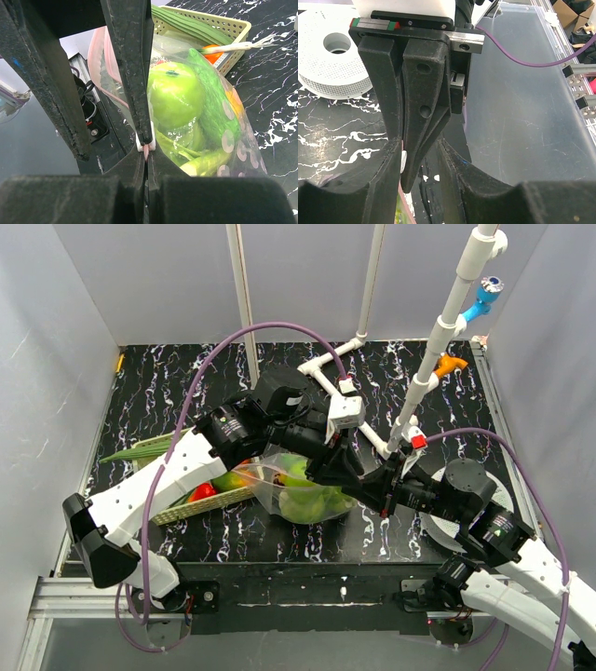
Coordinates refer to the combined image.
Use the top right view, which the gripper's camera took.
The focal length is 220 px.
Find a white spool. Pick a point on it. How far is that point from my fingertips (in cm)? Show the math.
Where the fingertips would meet: pixel (417, 142), depth ~ 14.9 cm
White spool: pixel (329, 53), depth ~ 43.6 cm
Forward = object depth - fingertip depth = 43.6 - 14.9 = 28.7 cm
Right of the fingertips ~ -18.2 cm
Down from the fingertips ~ -14.3 cm
Total distance = sqrt(forward**2 + right**2 + down**2) = sqrt(28.7**2 + (-18.2)**2 + (-14.3)**2) = 36.9 cm
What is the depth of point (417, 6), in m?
0.12
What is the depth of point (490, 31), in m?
0.67
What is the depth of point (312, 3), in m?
0.55
